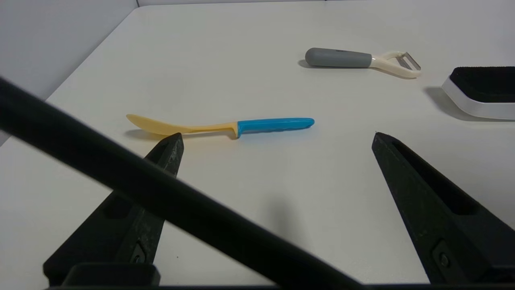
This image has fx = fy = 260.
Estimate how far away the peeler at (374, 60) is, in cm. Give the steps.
Physical size ≈ 14.6 cm
Opposite edges: (306, 52), (420, 66)
Size in pixels = √((420 − 306)² + (66 − 52)²) = 115 px
Depth = focal length × physical size ÷ size in pixels = 260 × 14.6 ÷ 115 = 33.0 cm
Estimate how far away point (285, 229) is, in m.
0.186
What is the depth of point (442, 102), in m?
0.286
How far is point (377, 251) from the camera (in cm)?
17.2
